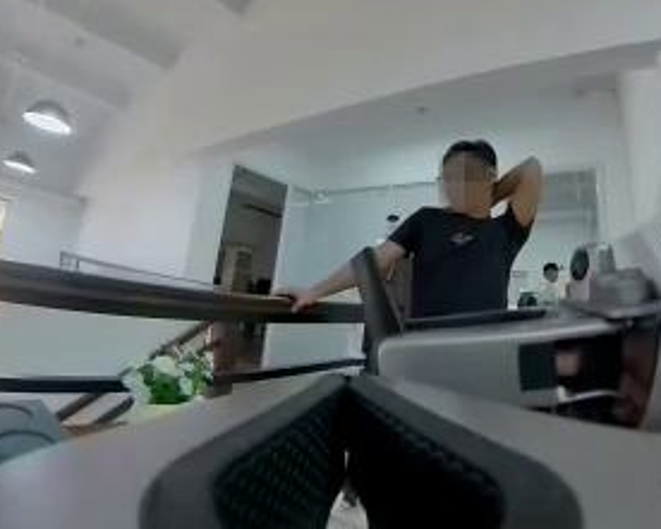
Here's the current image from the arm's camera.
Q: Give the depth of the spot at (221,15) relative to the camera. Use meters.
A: 3.1 meters
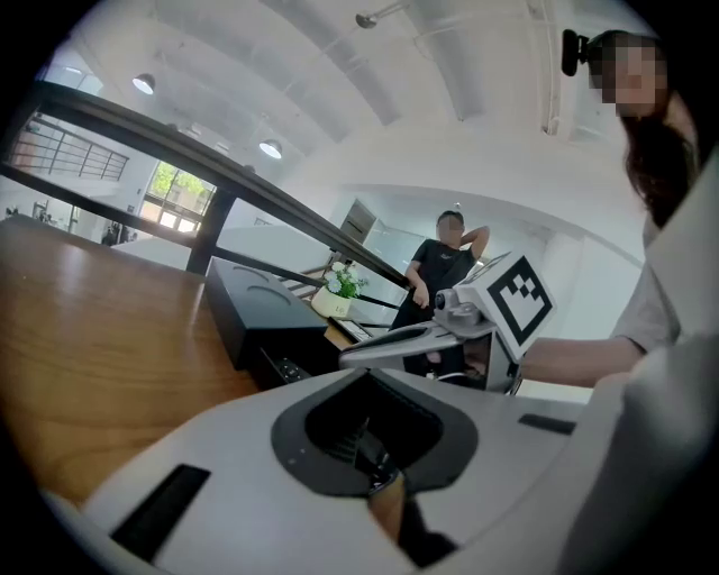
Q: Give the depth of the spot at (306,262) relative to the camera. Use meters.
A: 2.3 meters
